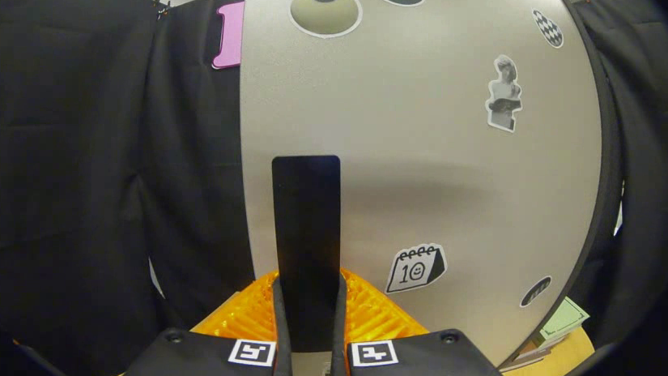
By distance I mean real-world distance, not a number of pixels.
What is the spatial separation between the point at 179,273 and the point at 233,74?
1.751ft

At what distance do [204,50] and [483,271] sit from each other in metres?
0.694

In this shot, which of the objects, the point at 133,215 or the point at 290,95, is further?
the point at 133,215

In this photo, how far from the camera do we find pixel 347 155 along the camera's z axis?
0.480ft

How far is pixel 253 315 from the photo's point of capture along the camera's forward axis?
9.6cm

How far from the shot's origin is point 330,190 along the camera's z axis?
120 mm

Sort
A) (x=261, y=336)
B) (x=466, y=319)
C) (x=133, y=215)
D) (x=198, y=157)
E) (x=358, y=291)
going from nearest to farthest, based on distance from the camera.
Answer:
1. (x=261, y=336)
2. (x=358, y=291)
3. (x=466, y=319)
4. (x=133, y=215)
5. (x=198, y=157)

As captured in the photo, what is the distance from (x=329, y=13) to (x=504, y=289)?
287 mm

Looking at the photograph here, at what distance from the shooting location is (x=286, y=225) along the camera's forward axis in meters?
0.120

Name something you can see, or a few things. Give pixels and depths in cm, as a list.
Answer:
- door handle [305,245]: 12.3 cm

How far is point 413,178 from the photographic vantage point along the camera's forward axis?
0.155m

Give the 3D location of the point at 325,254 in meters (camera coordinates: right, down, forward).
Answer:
(-0.004, 0.037, 0.125)

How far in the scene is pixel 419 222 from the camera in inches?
6.34

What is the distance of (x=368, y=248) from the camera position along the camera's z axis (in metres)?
0.159

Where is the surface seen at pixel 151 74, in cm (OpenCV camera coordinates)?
(-44.8, -30.7, 46.0)

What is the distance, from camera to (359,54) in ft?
0.456

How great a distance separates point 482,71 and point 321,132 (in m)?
0.130

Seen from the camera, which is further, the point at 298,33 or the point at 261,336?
the point at 298,33
